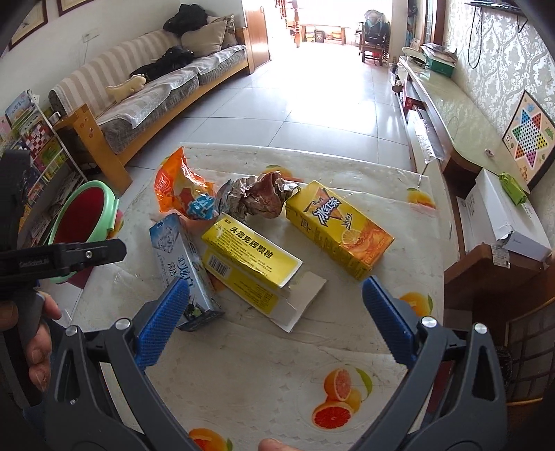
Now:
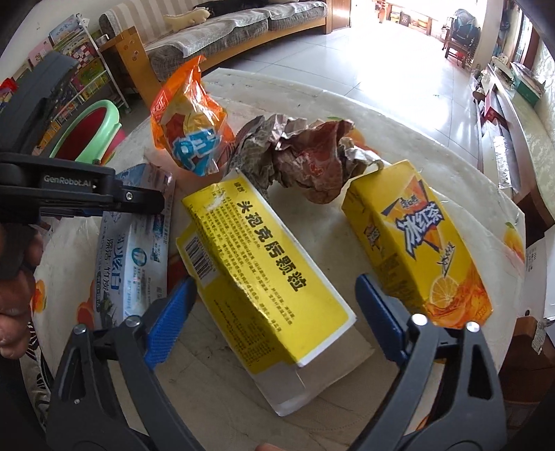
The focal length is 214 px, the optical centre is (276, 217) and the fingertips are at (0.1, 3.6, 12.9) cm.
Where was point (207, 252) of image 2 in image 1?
[222, 260]
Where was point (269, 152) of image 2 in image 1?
[241, 199]
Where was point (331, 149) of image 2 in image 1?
[271, 189]
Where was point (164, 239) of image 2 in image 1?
[199, 258]
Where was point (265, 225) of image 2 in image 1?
[246, 235]
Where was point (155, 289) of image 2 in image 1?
[208, 284]
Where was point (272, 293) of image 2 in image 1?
[259, 262]
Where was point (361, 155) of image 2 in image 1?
[287, 187]
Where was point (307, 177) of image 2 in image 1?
[263, 206]
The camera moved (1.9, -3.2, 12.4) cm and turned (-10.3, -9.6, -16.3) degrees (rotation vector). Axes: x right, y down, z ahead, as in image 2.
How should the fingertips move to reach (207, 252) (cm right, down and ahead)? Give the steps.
Same point in image 1: (222, 260)
Lens distortion: small
Without the rotation = (222, 260) rotated by (10.3, 9.6, 16.3) degrees = (255, 210)
Disparity in x = 255 - 207 = 48 px
Pixels from centre = 255 - 276 = -21 px
Depth = (focal length · move right - pixels from centre · move ahead) / disparity = (214 · 1.9 - (-21) · 12.4) / 48 = (406.6 - (-260.4)) / 48 = 667 / 48 = 13.9 cm
Right of the camera ≈ -4.7 cm
Down from the camera ≈ 2.4 cm
Offset = (right, down, depth) - fingertips = (-4.7, 2.4, 13.9) - (0.1, 3.6, 12.9) = (-4.8, -1.2, 1.0) cm
Between the fingers? maybe
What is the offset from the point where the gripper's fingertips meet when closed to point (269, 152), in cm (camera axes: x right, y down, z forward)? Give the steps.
Same point in image 1: (241, 199)
Lens distortion: small
Without the rotation = (241, 199) rotated by (10.3, 9.6, 16.3) degrees = (288, 156)
Disparity in x = 288 - 269 = 19 px
Pixels from centre = 288 - 276 = 12 px
Depth = (focal length · move right - pixels from centre · move ahead) / disparity = (214 · 1.9 - 12 · 12.4) / 19 = (406.6 - 148.8) / 19 = 257.8 / 19 = 13.6 cm
Right of the camera = (x - centre x) · depth / focal length = (269 - 276) · 13.6 / 214 = -0.4 cm
Down from the camera = (y - centre y) · depth / focal length = (152 - 217) · 13.6 / 214 = -4.1 cm
Offset = (right, down, depth) - fingertips = (-0.4, -4.1, 13.6) - (0.1, 3.6, 12.9) = (-0.5, -7.7, 0.7) cm
Between the fingers? no
